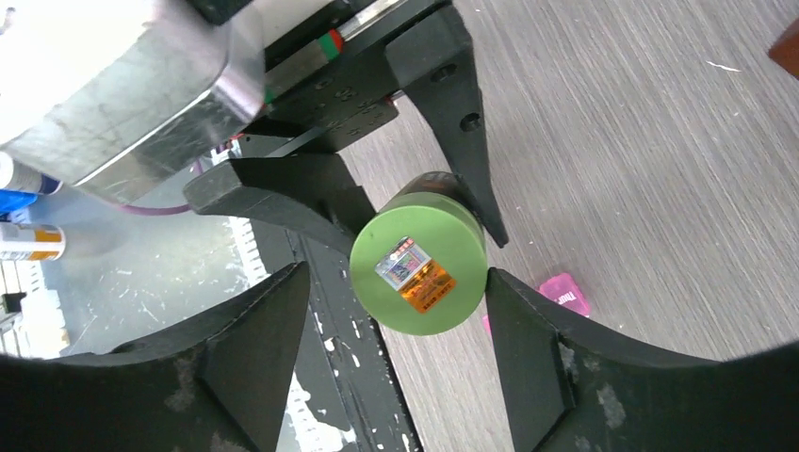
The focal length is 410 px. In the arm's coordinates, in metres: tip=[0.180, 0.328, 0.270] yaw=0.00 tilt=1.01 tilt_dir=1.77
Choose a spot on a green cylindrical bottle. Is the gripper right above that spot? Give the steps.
Green cylindrical bottle: pixel (417, 258)
Going straight down, the gripper lands at: (393, 273)
Offset right in the image: about 0.010 m
Offset up in the image: about 0.006 m
Image right, in the arm's axes = (cos(yaw), sin(yaw)) = (cos(0.00), sin(0.00)) = (1.000, 0.000)
Image up, in the arm's axes = (-sin(yaw), cos(yaw)) = (0.000, 1.000)
Move = offset right * image right + offset up * image up = 0.010 * (1.000, 0.000) + 0.006 * (0.000, 1.000) = (0.010, 0.006) m
Target = tip + move = (0.180, 0.328) + (0.010, 0.006) = (0.190, 0.334) m
Length of the move = sqrt(0.010^2 + 0.006^2) = 0.012 m
Lined up (within 0.02 m)? 0.012 < 0.02, so yes
